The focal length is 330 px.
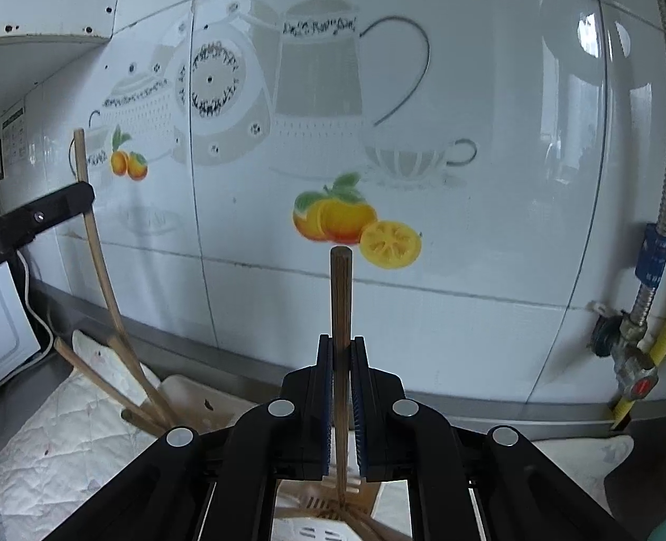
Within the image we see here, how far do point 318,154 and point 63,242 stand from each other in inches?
17.45

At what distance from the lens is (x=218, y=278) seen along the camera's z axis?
30.2 cm

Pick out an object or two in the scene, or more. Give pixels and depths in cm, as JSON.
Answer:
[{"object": "slotted wooden spatula", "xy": [325, 500], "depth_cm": 18.3}, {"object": "caddy", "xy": [195, 403], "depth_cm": 25.1}]

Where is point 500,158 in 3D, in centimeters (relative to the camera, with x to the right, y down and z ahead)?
(11.4, -7.6, 19.1)

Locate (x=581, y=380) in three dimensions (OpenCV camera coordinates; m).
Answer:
(0.241, 0.108, 0.235)

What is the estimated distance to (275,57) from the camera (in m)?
0.204

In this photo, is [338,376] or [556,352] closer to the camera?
[338,376]

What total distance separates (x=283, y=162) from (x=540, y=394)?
1.038 feet

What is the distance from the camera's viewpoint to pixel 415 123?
0.653ft

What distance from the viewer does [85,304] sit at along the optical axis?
16.12 inches

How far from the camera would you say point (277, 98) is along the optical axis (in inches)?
8.54

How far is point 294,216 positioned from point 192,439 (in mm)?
204

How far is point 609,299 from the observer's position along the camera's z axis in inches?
7.86

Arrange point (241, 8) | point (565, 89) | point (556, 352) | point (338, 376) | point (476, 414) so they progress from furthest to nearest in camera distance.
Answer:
point (476, 414) > point (556, 352) > point (241, 8) > point (565, 89) > point (338, 376)

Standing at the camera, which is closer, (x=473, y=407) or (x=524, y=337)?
(x=524, y=337)

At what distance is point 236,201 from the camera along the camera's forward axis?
26.2cm

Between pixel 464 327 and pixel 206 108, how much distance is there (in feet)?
0.926

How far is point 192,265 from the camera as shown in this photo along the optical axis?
0.306 metres
